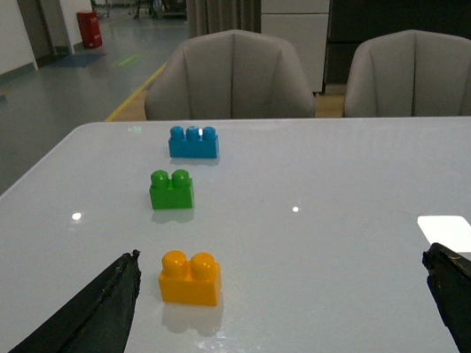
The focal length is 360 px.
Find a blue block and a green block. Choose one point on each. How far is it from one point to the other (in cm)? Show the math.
Blue block: pixel (190, 145), depth ≈ 69.2 cm
Green block: pixel (172, 193), depth ≈ 53.9 cm
Gap across the image ≈ 8.6 cm
Depth gap = 69.2 − 53.9 = 15.3 cm
Straight-line distance = √(gap across the image² + depth gap²) = √(8.6² + 15.3²) = 17.6 cm
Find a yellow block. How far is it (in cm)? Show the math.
Position in the image: (188, 282)
Opposite edges: (160, 275), (220, 280)
Span in the image = √((220 − 160)² + (280 − 275)²) = 60 px
Real span ≈ 6.5 cm
Depth = focal length × real span / span in the image = 360 × 6.5 / 60 = 39.0 cm
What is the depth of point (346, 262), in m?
0.451
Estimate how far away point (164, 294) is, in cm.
39.3
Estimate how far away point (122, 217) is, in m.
0.544
